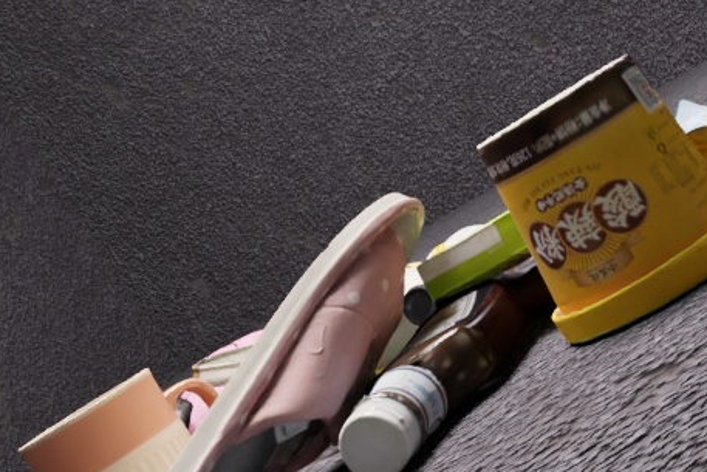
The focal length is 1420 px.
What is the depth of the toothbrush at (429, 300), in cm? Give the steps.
Edges: (403, 281), (483, 281)
Actual span across the line of sight ~ 5.5 cm
Span in the image = 483 - 403 = 80 px
Distance = focal length * actual span / span in the image = 1420 * 5.5 / 80 = 97.6 cm
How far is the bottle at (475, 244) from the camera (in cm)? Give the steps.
Edges: (423, 263), (500, 230)
Actual span across the line of sight ~ 6.5 cm
Span in the image = sqrt((500 - 423)**2 + (263 - 230)**2) = 84 px
Distance = focal length * actual span / span in the image = 1420 * 6.5 / 84 = 109.9 cm
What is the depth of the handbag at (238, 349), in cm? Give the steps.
Edges: (195, 377), (423, 279)
Actual span across the line of sight ~ 17.3 cm
Span in the image = sqrt((423 - 195)**2 + (377 - 279)**2) = 248 px
Distance = focal length * actual span / span in the image = 1420 * 17.3 / 248 = 99.1 cm
